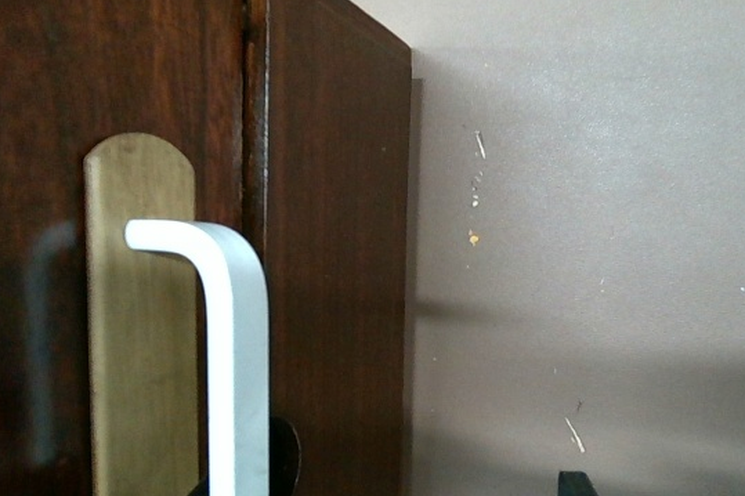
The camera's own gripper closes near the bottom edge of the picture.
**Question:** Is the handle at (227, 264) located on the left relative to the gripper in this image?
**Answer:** Yes

